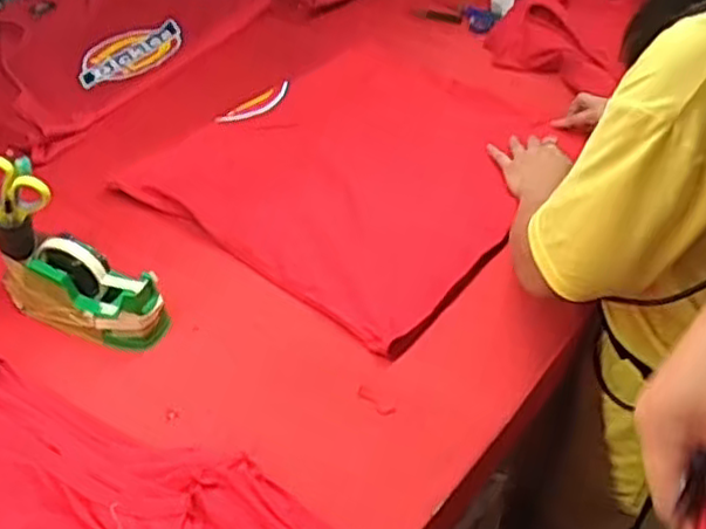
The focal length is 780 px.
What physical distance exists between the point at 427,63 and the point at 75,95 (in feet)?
1.836

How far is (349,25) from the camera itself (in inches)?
52.83

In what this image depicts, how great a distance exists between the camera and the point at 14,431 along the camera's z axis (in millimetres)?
707

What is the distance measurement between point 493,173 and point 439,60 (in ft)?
1.074

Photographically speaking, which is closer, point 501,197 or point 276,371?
point 276,371

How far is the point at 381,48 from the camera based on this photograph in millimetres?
1349

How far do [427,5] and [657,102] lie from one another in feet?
2.914

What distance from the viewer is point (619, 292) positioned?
2.357ft

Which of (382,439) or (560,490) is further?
(560,490)

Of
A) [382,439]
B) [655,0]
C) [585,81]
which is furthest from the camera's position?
[585,81]

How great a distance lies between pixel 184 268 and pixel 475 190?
1.273ft

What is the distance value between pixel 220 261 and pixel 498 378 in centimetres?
34.0

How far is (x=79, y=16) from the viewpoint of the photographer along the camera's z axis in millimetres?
1373

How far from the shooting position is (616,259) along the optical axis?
697mm

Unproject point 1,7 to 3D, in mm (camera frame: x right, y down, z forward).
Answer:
(-623, -456, 1360)

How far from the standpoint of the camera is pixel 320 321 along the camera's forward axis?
2.797ft

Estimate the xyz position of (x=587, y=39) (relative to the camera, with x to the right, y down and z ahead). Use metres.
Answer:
(0.364, -0.351, 1.229)

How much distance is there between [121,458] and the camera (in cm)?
68.7

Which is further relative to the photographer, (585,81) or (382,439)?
(585,81)

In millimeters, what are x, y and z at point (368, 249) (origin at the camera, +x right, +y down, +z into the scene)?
(18, -17, 927)

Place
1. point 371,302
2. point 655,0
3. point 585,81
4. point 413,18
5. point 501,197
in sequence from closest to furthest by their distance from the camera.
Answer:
point 655,0, point 371,302, point 501,197, point 585,81, point 413,18

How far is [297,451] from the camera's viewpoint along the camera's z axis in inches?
29.38

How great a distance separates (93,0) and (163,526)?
105.7cm
